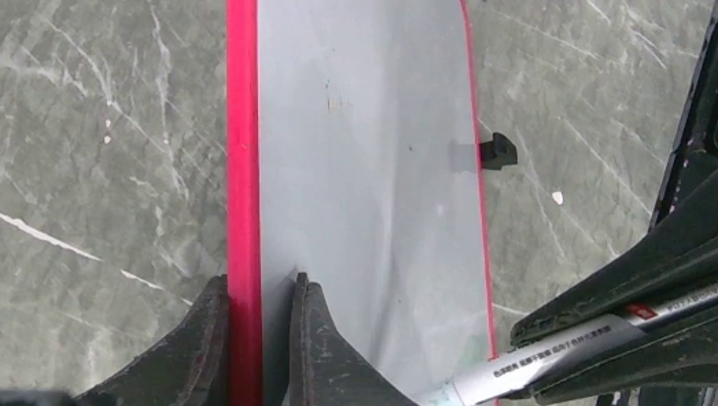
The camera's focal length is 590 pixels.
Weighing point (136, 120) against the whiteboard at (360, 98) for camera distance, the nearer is the whiteboard at (360, 98).
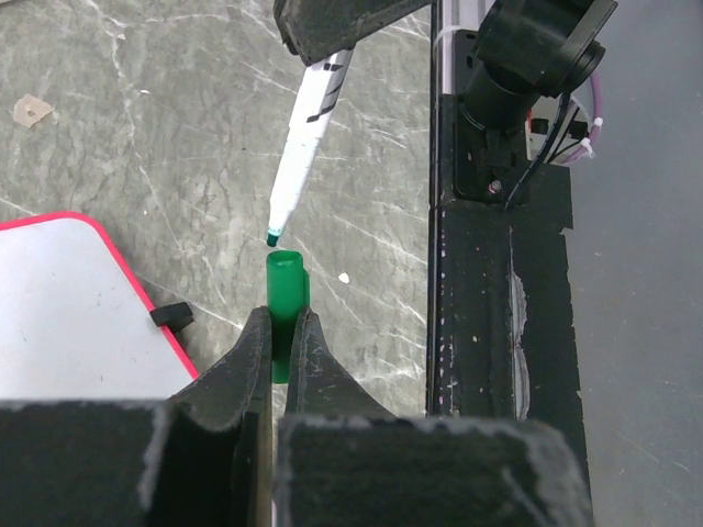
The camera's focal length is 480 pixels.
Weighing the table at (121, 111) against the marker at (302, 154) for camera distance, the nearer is the marker.
